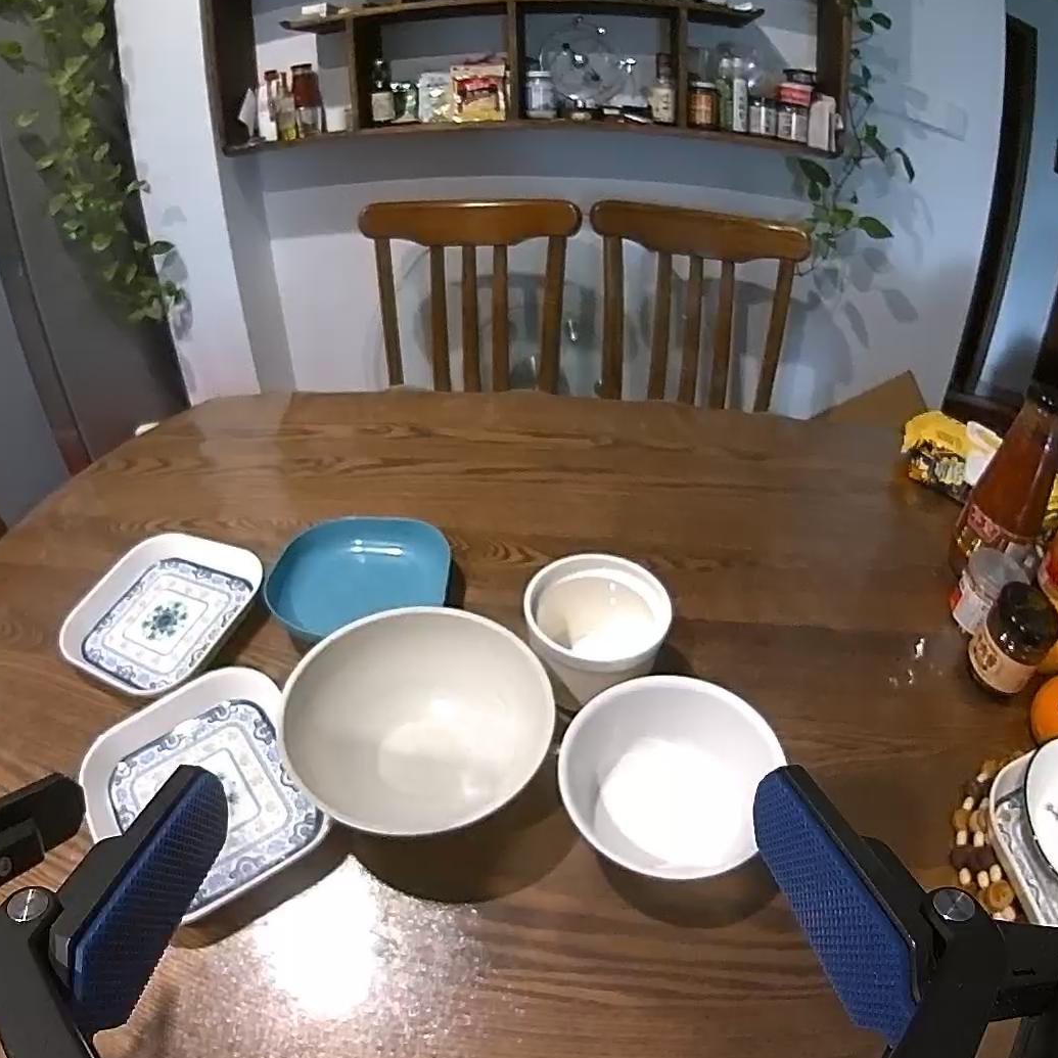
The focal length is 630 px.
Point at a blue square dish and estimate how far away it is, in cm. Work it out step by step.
Location: (361, 573)
Endpoints: (265, 599), (449, 544)
Size in pixels = √((449 − 265)² + (599 − 544)²) = 192 px
True size ≈ 13.5 cm
Depth = focal length × true size ÷ size in pixels = 630 × 13.5 ÷ 192 = 44.3 cm
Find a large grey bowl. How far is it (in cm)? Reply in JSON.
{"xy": [419, 717], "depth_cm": 35.4}
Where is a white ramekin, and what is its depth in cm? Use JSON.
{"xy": [598, 619], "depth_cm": 37.0}
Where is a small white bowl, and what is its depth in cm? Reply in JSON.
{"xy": [668, 775], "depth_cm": 32.2}
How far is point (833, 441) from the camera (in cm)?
58.3
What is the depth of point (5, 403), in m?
0.991
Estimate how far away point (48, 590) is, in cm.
45.7
